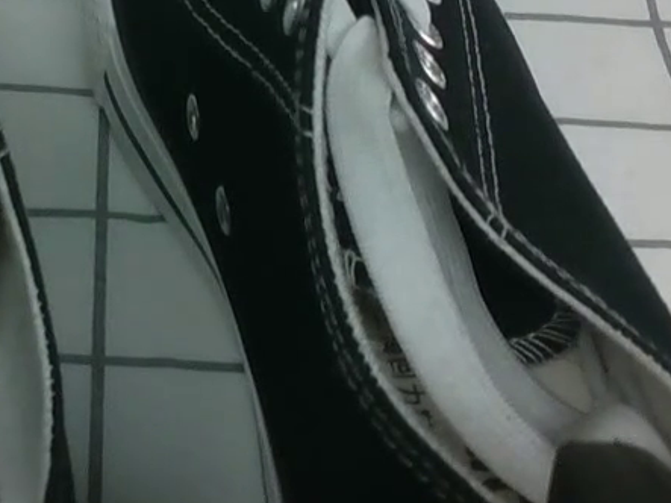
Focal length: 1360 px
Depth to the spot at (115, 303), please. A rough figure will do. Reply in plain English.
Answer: Measured from the camera, the spot at (115, 303) is 0.27 m away.
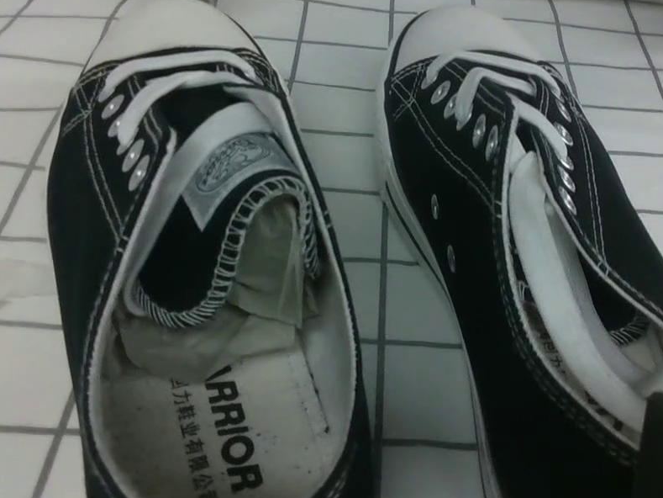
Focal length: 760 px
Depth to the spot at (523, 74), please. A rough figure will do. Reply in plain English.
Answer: Measured from the camera, the spot at (523, 74) is 0.28 m away.
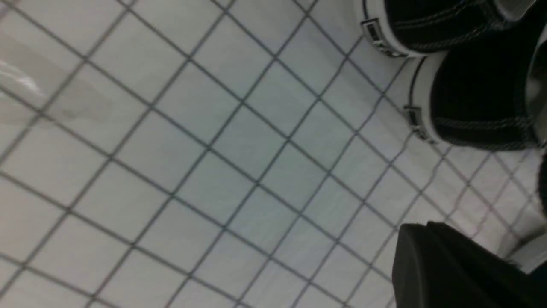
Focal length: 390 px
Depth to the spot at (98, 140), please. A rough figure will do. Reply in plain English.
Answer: Measured from the camera, the spot at (98, 140) is 0.25 m away.
